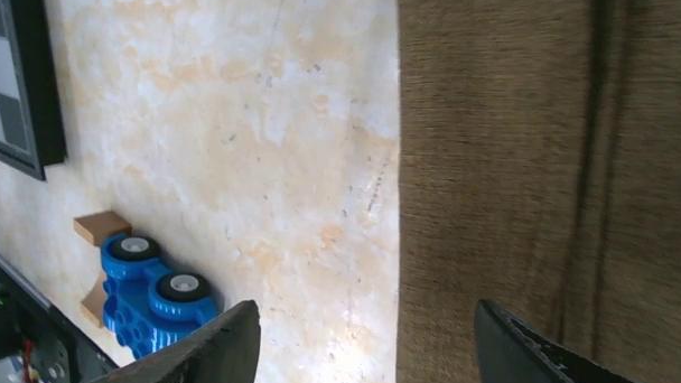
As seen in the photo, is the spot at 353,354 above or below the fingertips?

Below

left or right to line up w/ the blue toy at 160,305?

Left

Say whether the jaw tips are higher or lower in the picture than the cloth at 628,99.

Lower

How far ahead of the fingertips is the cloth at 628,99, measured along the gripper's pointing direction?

37 mm

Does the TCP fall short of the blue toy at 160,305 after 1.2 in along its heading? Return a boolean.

True

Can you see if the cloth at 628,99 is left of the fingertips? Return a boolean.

False

